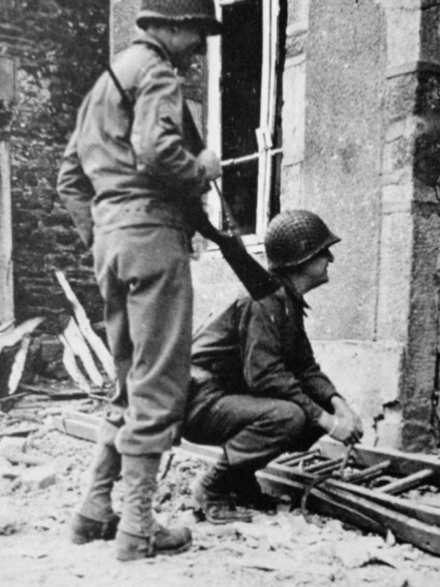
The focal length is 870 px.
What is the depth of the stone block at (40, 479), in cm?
449.2
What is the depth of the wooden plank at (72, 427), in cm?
584.4
